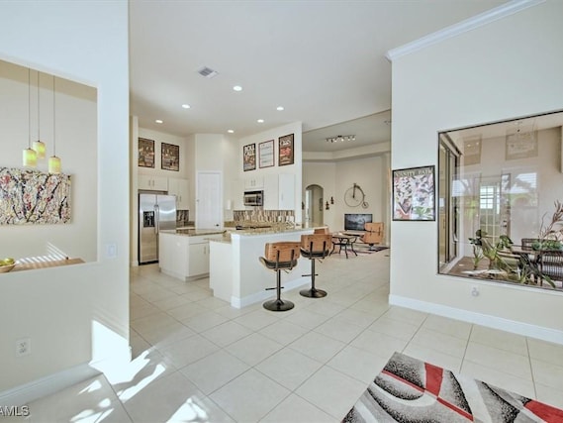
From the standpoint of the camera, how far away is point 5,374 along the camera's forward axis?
5.74 ft

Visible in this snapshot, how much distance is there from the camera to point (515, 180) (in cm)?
398

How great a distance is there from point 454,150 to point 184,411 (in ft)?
14.3

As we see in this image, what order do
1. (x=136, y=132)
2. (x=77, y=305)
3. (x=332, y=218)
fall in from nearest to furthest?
(x=77, y=305)
(x=136, y=132)
(x=332, y=218)

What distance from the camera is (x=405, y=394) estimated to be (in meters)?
1.93

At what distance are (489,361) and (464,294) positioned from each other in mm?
969

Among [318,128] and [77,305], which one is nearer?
[77,305]

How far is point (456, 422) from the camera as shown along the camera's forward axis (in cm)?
169

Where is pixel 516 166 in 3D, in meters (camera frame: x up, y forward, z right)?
(0.69, 3.94, 3.62)

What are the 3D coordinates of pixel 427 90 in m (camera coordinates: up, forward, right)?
(1.63, 3.40, 1.97)

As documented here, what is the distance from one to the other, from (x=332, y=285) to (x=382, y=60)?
376 cm

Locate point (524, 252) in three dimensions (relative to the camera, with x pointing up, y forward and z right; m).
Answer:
(-0.52, 3.26, 3.11)

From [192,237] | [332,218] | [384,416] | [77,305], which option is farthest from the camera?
[332,218]

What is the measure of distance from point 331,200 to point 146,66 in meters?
8.45

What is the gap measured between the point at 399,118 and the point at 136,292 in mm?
4983

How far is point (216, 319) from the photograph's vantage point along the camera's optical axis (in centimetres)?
319

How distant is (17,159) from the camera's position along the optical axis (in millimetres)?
3200

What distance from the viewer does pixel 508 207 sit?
12.6ft

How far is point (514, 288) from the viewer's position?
2.93 m

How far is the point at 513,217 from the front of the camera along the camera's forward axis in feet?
12.2

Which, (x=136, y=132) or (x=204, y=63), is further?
(x=136, y=132)

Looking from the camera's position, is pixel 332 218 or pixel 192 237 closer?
pixel 192 237

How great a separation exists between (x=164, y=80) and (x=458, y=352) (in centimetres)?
545
